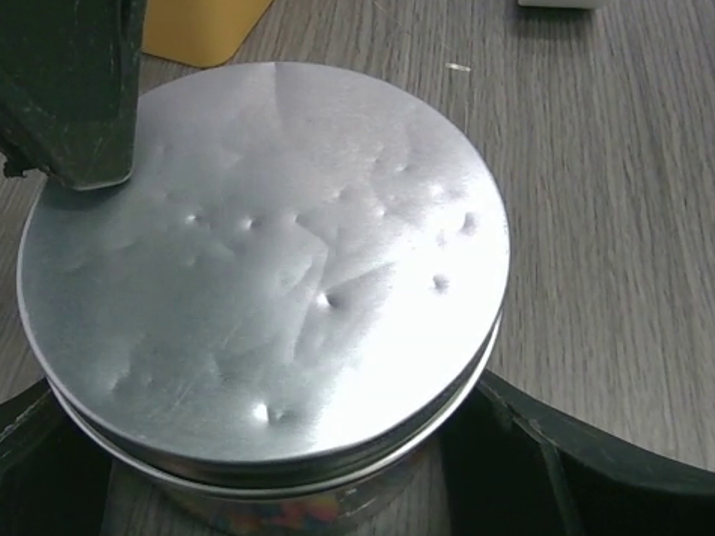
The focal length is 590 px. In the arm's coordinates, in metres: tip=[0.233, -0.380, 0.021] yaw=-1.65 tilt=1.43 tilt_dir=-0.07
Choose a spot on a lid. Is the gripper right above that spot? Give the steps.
Lid: at (279, 297)
Spot straight below the gripper: (281, 366)
Gap right in the image: about 0.005 m
Gap up in the image: about -0.016 m (as if seen from straight overhead; perspective puts the point's pixel above the landing spot)
Image right, in the arm's axes = (cos(yaw), sin(yaw)) = (cos(-1.65), sin(-1.65)) = (-0.079, -0.997)
Image up, in the arm's axes = (-sin(yaw), cos(yaw)) = (0.997, -0.079)
Move = gap right * image right + gap up * image up = 0.005 * (-0.079, -0.997) + (-0.016) * (0.997, -0.079) = (-0.016, -0.004) m
Target = tip + move = (0.233, -0.380) + (-0.016, -0.004) = (0.217, -0.384) m
Length of the move = sqrt((-0.016)^2 + (-0.004)^2) = 0.016 m
Lined up (within 0.02 m)? 0.016 < 0.02, so yes
